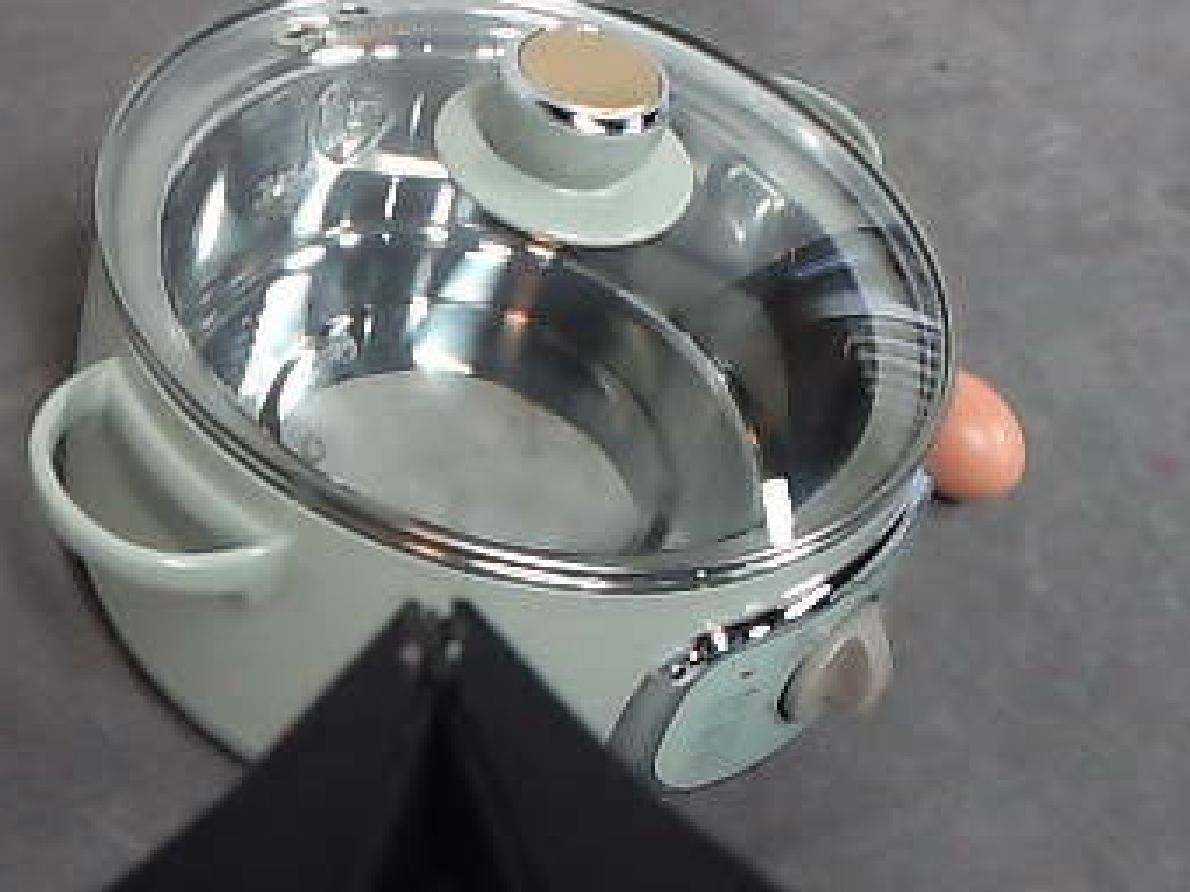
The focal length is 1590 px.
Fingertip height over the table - 30.4 cm.
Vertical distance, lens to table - 41.6 cm.
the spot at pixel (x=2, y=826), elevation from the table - 0.0 cm.
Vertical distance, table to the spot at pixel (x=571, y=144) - 18.2 cm.
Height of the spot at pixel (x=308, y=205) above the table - 8.8 cm.
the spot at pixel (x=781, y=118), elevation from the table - 13.1 cm.
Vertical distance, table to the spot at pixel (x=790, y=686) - 8.9 cm.
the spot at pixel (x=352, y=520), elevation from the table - 13.4 cm.
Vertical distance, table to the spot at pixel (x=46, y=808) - 0.0 cm.
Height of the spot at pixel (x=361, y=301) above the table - 4.9 cm.
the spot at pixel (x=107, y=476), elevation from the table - 9.3 cm.
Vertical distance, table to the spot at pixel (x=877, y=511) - 12.9 cm.
